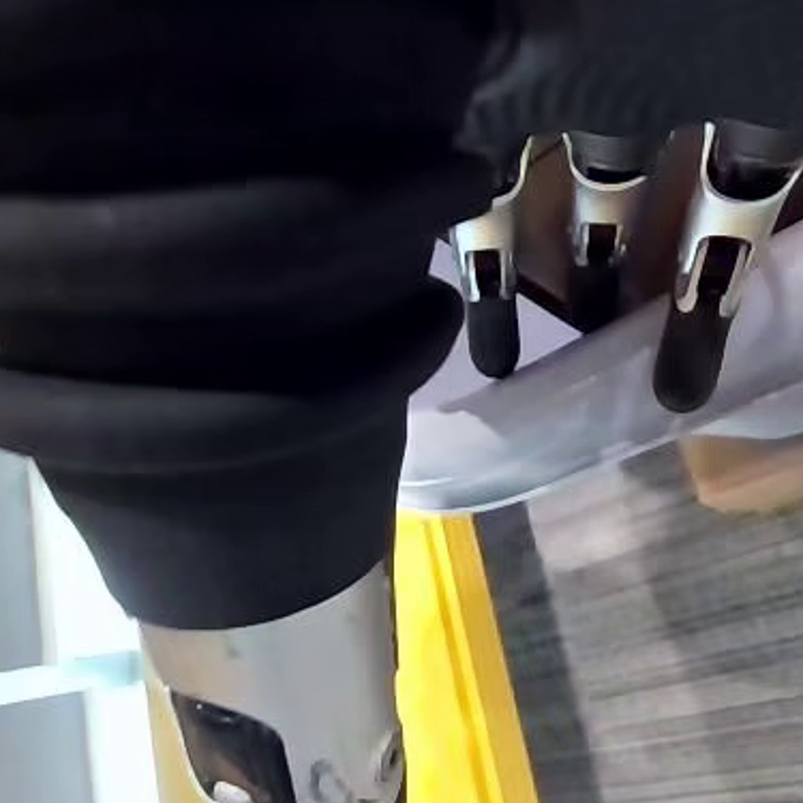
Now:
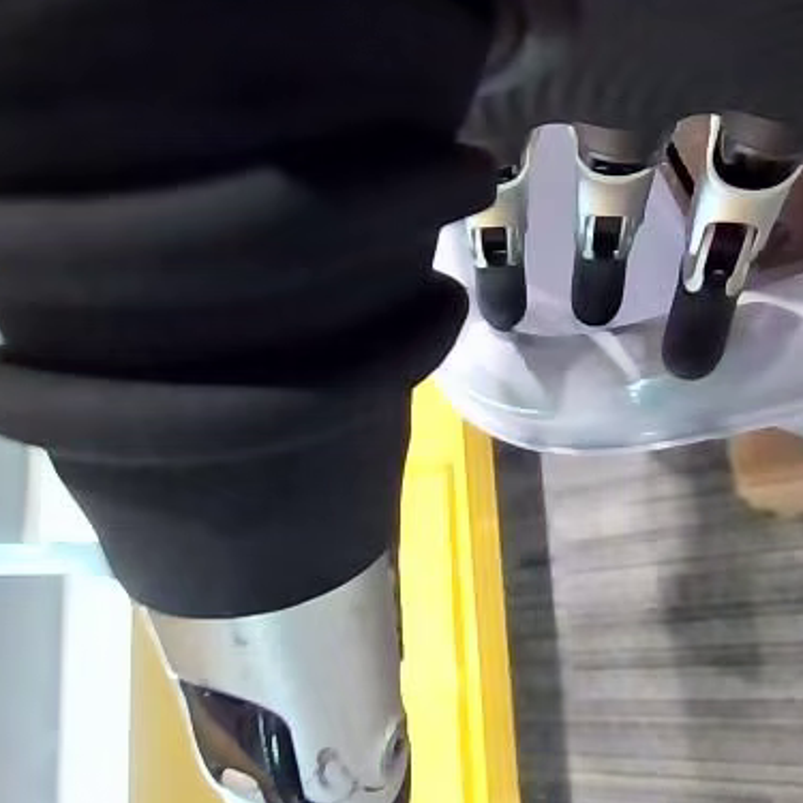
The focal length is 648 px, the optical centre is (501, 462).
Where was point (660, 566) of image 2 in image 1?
[655, 582]
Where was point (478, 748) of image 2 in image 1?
[499, 797]
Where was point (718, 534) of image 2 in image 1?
[704, 541]
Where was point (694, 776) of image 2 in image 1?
[725, 789]
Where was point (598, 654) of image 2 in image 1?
[611, 680]
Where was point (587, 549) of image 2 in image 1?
[583, 577]
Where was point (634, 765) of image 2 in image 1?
[665, 787]
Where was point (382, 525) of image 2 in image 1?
on the gripper
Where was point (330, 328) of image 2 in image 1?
on the gripper
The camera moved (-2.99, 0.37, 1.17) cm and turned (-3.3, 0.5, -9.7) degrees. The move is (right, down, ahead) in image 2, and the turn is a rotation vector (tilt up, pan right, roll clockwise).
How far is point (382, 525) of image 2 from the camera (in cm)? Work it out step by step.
Match in image 1: it moves with the camera, so can't triangulate
Estimated depth ≈ 6.6 cm
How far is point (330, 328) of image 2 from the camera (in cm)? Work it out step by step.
Match in image 1: it moves with the camera, so can't triangulate
Estimated depth ≈ 5.2 cm
